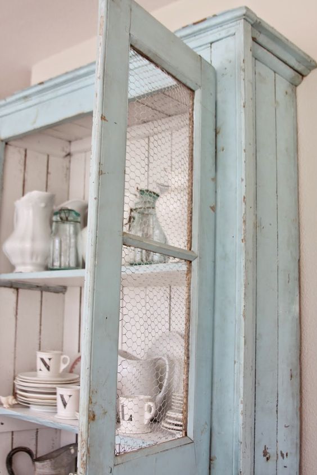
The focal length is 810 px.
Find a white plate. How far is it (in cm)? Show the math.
Position in the image: (44, 386)
Opposite edges: (16, 384), (78, 382)
Span in pixels = √((78 - 16)² + (384 - 382)²) = 62 px
Real span ≈ 19.2 cm
Distance = focal length · real span / span in pixels = 810 · 19.2 / 62 = 250.8 cm
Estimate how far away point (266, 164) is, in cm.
210.3
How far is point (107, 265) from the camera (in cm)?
175.9
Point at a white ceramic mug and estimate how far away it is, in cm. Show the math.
Position in the image: (136, 414)
Opposite edges: (131, 433), (140, 395)
Span in pixels = √((140 - 131)² + (433 - 395)²) = 39 px
Real span ≈ 9.3 cm
Distance = focal length · real span / span in pixels = 810 · 9.3 / 39 = 193.2 cm
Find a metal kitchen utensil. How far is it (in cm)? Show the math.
Position in the image: (48, 460)
Opposite edges: (5, 461), (74, 460)
Span in pixels = √((74 - 5)² + (461 - 460)²) = 69 px
Real span ≈ 20.7 cm
Distance = focal length · real span / span in pixels = 810 · 20.7 / 69 = 243.0 cm
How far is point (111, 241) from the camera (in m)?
1.767
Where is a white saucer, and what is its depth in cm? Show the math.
Position in the image: (46, 380)
Opposite edges: (16, 378), (78, 378)
Span in pixels = 78 - 16 = 62 px
Real span ≈ 19.3 cm
Distance = focal length · real span / span in pixels = 810 · 19.3 / 62 = 252.1 cm
